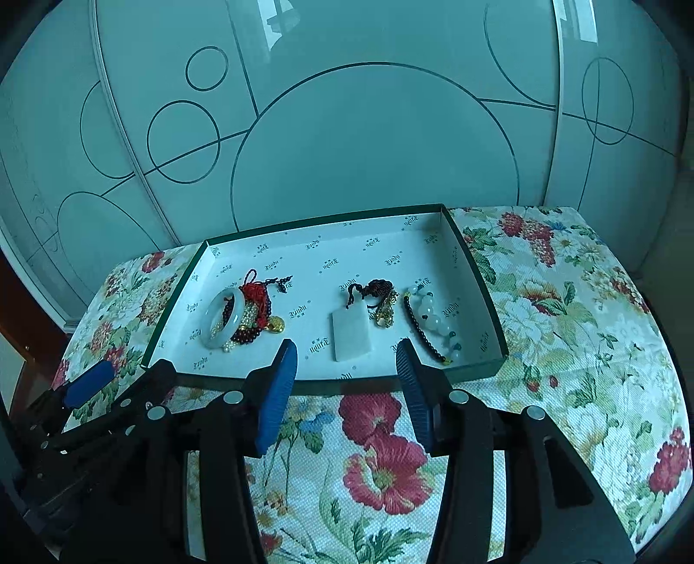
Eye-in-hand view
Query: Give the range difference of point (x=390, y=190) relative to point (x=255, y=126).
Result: around 6.9 cm
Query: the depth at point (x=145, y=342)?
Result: around 27.3 cm
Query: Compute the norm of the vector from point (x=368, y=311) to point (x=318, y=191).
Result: around 23.1 cm
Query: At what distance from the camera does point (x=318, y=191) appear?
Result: around 40.1 cm
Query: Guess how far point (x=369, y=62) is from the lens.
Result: around 26.1 cm
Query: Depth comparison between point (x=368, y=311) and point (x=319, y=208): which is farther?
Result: point (x=319, y=208)
